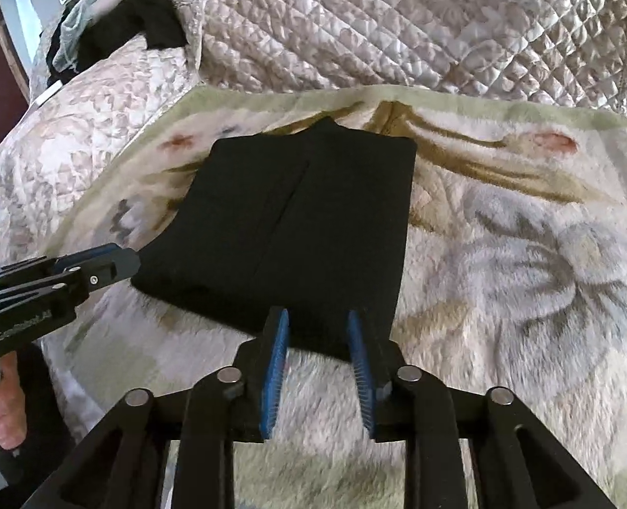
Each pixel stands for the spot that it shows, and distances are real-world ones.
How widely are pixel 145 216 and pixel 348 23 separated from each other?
0.399 m

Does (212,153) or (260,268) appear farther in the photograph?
(212,153)

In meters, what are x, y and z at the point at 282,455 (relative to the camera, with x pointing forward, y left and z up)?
(0.135, 0.016, -0.106)

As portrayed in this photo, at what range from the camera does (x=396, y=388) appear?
2.95 inches

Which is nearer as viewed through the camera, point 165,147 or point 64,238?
point 64,238

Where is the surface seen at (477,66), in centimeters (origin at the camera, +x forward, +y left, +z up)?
(32.7, -23.3, 26.3)

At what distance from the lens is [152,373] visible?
0.594ft

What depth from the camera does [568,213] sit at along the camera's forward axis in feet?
0.613

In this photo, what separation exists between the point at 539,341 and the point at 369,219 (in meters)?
0.133

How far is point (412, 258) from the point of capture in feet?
0.663

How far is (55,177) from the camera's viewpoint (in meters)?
0.324

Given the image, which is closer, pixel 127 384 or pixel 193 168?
pixel 127 384

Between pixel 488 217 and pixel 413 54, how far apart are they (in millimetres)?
310

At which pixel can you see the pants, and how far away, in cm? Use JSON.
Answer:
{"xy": [299, 223], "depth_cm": 20.0}

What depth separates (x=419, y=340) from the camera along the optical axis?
16.1 cm

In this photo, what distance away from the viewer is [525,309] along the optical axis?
0.152 meters

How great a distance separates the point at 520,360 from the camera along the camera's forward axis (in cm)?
13.4

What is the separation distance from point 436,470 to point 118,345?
239 millimetres
